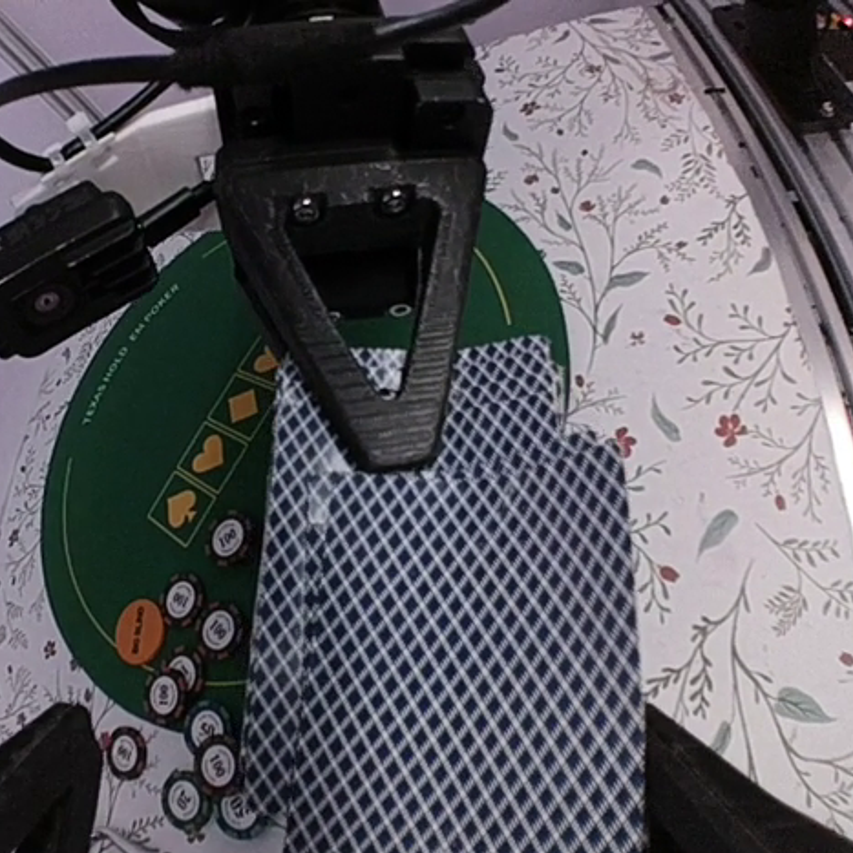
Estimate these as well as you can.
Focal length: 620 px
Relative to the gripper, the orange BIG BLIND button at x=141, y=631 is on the left.
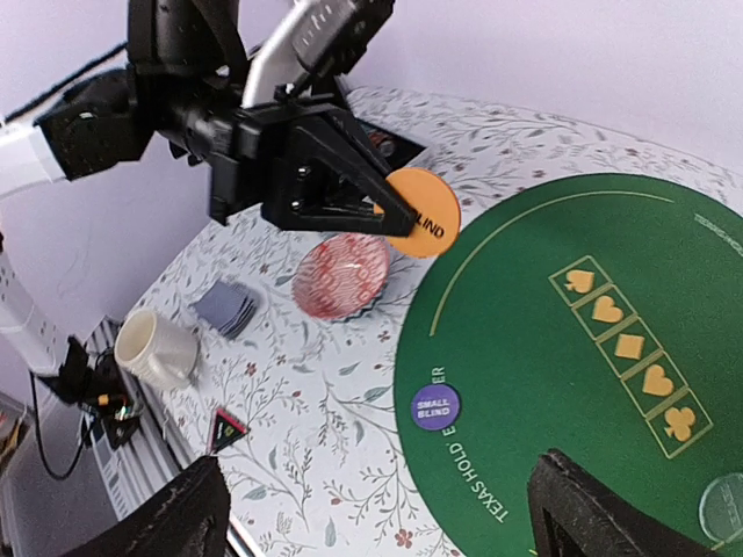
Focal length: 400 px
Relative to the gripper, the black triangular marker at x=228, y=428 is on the left.
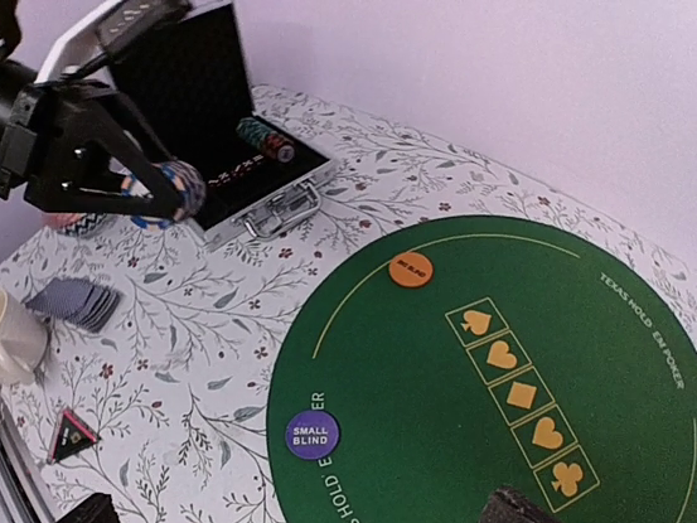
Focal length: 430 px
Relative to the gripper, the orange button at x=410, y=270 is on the right.
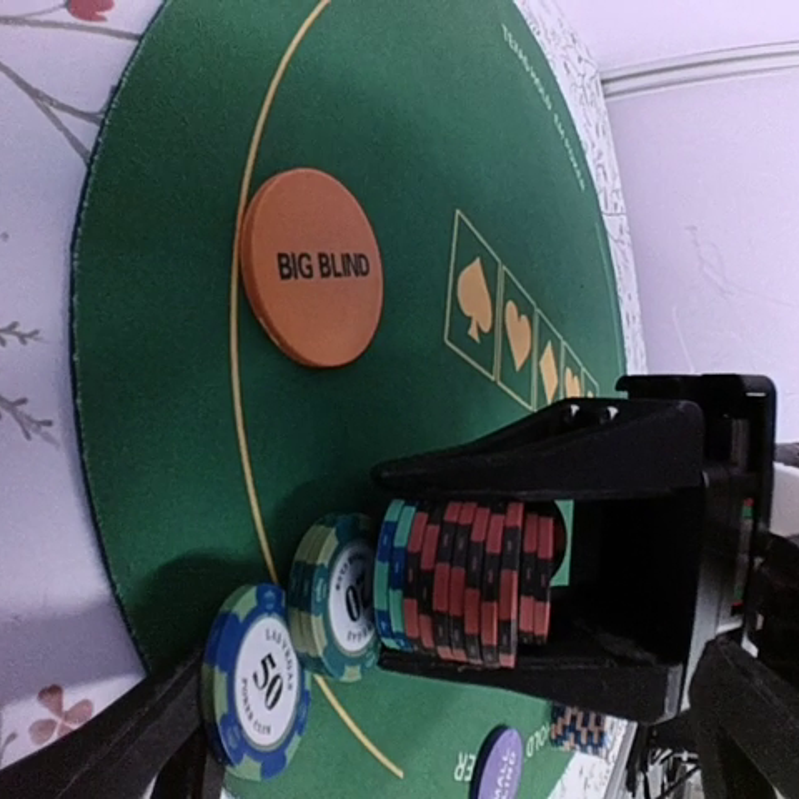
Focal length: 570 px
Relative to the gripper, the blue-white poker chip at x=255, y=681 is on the left.
